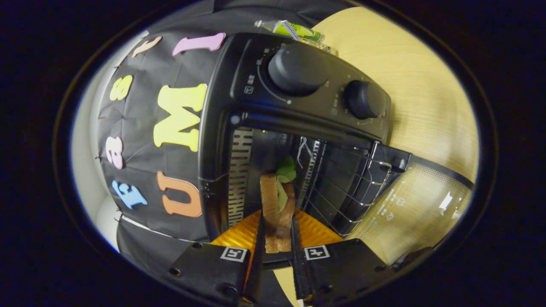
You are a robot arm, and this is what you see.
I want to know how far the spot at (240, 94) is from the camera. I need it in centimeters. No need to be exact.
Roughly 6 cm.

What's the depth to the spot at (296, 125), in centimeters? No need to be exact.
The depth is 8 cm.

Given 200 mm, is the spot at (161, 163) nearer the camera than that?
No.

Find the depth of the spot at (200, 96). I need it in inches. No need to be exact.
Its depth is about 19 in.

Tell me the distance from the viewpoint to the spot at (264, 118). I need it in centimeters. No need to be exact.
About 8 cm.

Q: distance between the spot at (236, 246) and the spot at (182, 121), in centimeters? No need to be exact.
Roughly 63 cm in a straight line.

